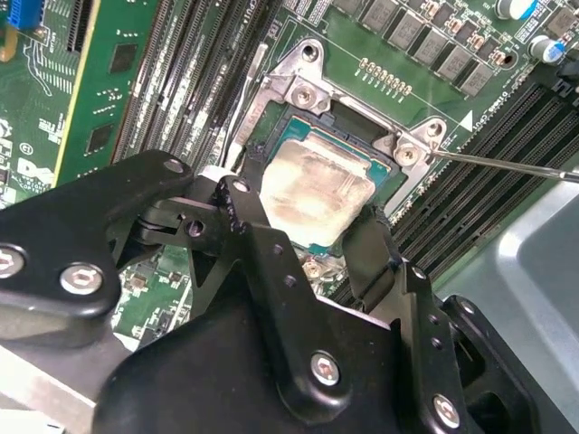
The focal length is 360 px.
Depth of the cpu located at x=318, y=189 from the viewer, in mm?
The depth is 145 mm.
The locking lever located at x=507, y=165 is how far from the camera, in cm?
Maybe 10.9 cm.
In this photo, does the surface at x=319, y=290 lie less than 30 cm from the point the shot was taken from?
Yep
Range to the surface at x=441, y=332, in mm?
Maybe 89 mm.
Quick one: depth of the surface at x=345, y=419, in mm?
About 62 mm.
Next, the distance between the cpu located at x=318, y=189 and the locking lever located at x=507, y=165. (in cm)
6.6 cm or so.
